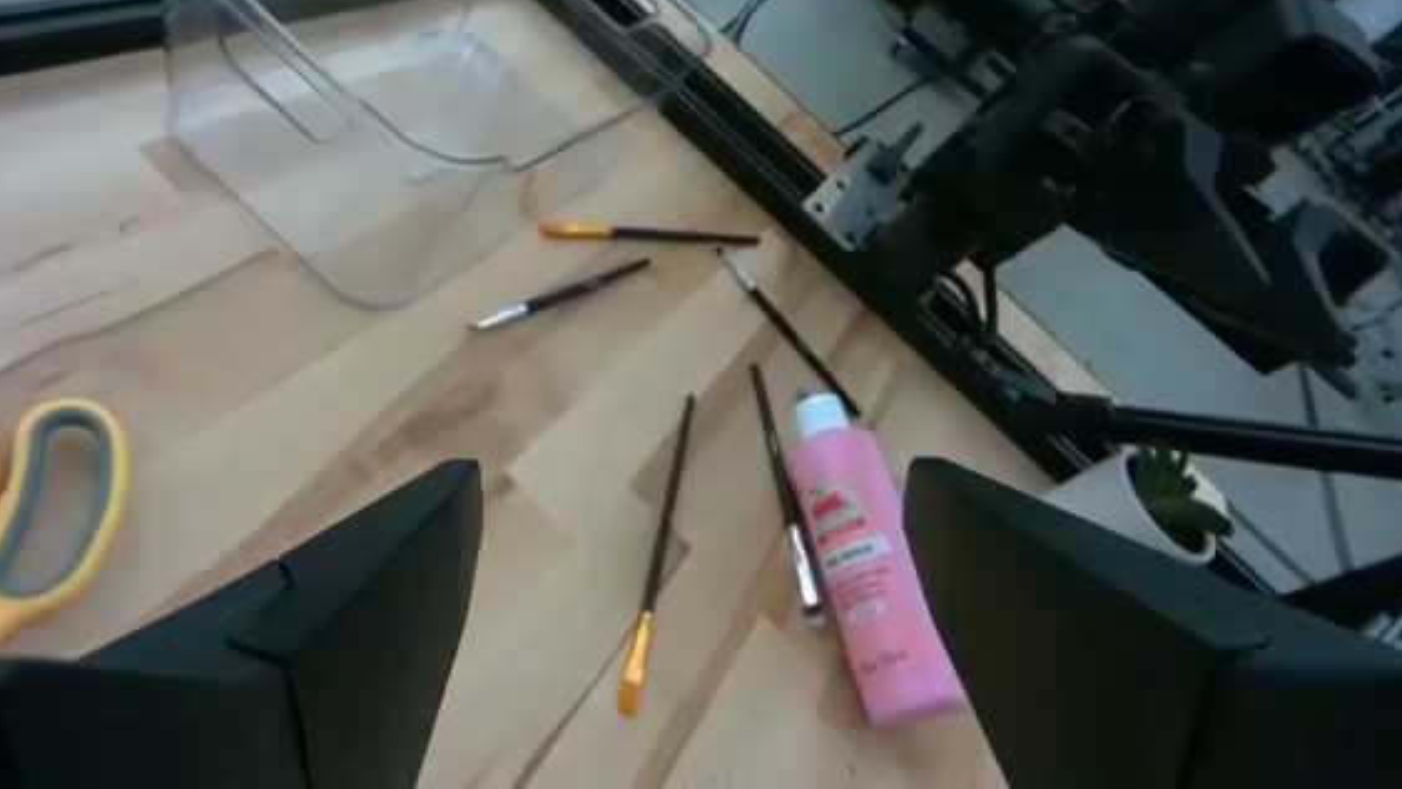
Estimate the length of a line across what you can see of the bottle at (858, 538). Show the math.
Actual size ≈ 16.2 cm
Edge pixels: (812, 398), (918, 719)
Size in pixels = √((918 - 812)² + (719 - 398)²) = 338 px
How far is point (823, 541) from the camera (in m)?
0.394
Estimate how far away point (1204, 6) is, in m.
0.372
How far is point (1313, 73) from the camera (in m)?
0.325
